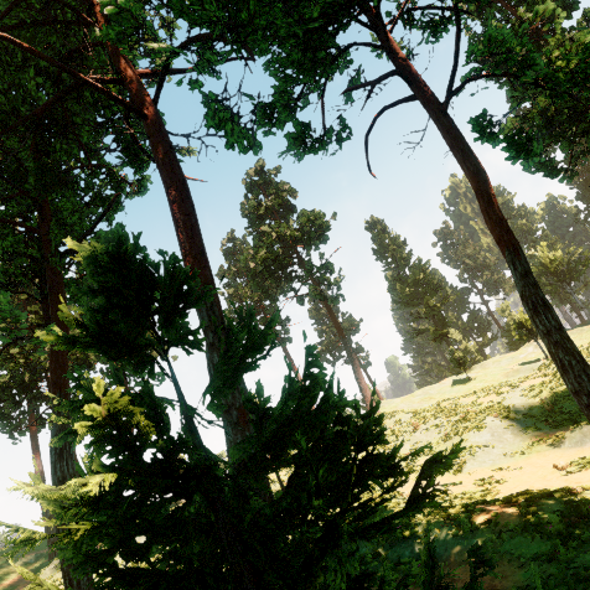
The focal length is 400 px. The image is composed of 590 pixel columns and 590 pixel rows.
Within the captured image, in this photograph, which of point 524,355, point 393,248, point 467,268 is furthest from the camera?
point 467,268

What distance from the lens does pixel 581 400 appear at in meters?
8.97

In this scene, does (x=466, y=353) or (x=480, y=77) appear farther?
(x=466, y=353)

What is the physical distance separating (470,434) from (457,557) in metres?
12.0

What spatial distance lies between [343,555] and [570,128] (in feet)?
80.9

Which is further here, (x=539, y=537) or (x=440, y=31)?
(x=440, y=31)

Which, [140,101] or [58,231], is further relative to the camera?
[58,231]

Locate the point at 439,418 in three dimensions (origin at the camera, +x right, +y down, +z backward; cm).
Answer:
(944, 821, -2645)

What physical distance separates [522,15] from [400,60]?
558 inches

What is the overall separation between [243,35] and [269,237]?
3268 cm

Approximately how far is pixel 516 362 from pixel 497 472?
32199 mm

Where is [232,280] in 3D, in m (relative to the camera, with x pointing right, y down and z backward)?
(-8.99, -1.88, -55.60)

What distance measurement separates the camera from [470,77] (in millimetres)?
12010

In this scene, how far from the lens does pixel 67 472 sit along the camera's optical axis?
11.3 metres

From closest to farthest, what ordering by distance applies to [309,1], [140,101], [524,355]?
[309,1]
[140,101]
[524,355]

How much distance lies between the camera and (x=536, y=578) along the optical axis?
1703mm

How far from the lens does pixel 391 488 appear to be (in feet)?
7.51

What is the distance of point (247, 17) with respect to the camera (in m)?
8.14

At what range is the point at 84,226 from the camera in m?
15.4

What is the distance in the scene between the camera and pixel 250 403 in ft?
7.69

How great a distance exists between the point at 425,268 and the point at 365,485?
5325 centimetres

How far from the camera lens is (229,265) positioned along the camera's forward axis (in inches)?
2274

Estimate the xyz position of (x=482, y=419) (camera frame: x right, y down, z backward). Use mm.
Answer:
(10137, 6836, -21945)
